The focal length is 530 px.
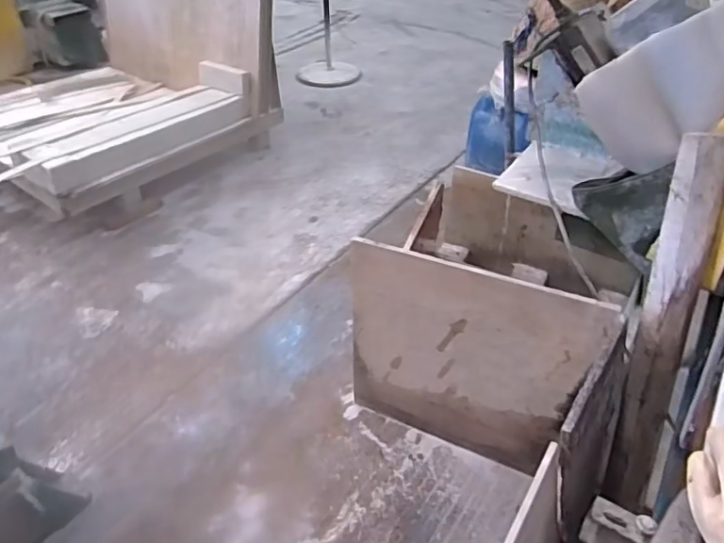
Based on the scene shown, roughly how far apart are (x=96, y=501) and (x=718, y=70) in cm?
160.2

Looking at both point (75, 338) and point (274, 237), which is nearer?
point (75, 338)

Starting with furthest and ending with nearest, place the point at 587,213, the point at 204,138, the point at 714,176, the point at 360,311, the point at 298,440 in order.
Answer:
the point at 204,138 → the point at 298,440 → the point at 360,311 → the point at 587,213 → the point at 714,176

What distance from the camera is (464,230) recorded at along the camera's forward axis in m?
1.93

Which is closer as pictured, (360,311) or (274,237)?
(360,311)

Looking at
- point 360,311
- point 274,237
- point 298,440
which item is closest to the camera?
point 360,311

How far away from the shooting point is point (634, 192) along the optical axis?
0.97 meters

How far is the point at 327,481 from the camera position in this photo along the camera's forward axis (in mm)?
1351

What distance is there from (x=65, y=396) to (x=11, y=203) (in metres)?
1.15

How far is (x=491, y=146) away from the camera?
212.5 centimetres

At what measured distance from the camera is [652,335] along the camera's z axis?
3.215 ft

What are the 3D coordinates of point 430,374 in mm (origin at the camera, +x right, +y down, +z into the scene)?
(170, 257, 1321)

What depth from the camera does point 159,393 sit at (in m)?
1.55

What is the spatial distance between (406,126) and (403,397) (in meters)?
1.72

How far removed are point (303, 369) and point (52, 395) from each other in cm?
73.8

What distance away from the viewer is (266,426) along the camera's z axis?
58.27 inches

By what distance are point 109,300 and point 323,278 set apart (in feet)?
2.50

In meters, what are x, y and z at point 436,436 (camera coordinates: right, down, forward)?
(0.202, 0.453, 1.453)

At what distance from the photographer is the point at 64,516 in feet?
4.17

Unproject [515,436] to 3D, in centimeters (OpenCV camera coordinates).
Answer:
(38.2, 41.1, 132.9)

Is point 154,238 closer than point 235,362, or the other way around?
point 235,362

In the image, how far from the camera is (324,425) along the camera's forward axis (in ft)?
4.83

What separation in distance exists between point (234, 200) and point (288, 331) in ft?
2.89
